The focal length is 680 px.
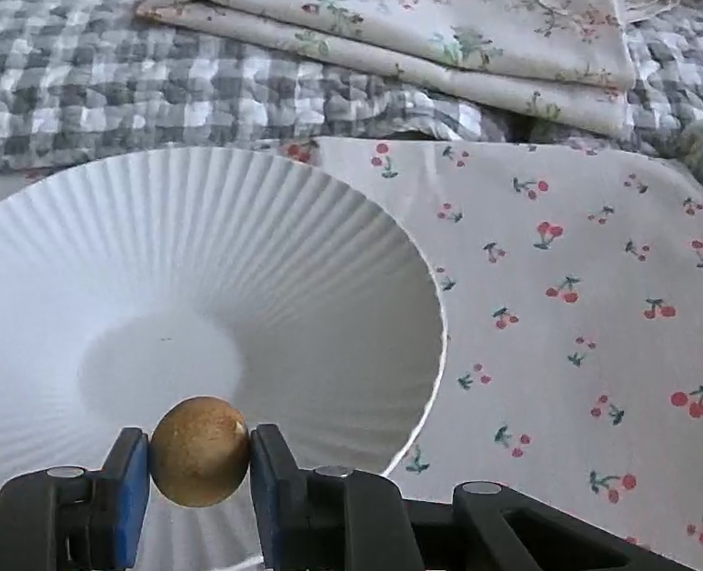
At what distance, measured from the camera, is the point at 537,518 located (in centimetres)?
8.4

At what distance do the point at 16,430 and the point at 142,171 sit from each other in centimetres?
13.8

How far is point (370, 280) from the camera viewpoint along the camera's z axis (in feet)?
0.86

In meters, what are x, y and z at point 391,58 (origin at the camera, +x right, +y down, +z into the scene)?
(0.026, -0.127, 0.369)

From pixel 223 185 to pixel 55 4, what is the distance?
25.1cm

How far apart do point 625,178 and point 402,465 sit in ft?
0.63

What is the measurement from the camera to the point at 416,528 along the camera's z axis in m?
0.09

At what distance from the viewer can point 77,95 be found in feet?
1.18

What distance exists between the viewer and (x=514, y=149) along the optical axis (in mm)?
343

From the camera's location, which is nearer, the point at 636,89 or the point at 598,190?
the point at 598,190

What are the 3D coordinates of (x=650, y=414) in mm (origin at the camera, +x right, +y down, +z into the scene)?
(116, 48, 238)

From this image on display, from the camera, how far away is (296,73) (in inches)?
14.73

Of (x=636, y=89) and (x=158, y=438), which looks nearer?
(x=158, y=438)

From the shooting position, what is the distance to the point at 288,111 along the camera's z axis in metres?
0.36

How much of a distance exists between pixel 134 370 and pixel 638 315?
0.21m

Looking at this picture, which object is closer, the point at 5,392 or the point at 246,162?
the point at 5,392

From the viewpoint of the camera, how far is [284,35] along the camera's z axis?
375mm
